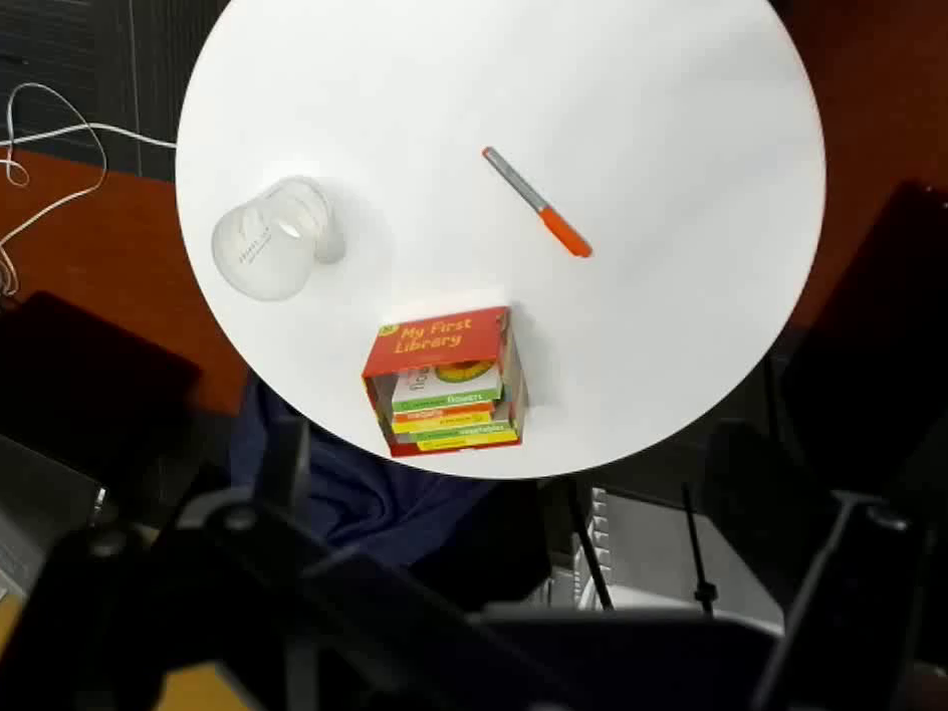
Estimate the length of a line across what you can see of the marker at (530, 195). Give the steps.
Real span ~ 14.0 cm
Opposite edges: (486, 147), (587, 257)
Span in the image = sqrt((587 - 486)**2 + (257 - 147)**2) = 149 px
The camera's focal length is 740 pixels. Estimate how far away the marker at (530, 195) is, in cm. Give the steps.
Distance from the camera = focal length * real span / span in the image = 740 * 14.0 / 149 = 69.5 cm
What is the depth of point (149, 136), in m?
1.568
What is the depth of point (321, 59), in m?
0.643
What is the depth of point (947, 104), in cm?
121.6
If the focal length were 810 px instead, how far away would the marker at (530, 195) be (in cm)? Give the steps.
Distance from the camera = focal length * real span / span in the image = 810 * 14.0 / 149 = 76.1 cm
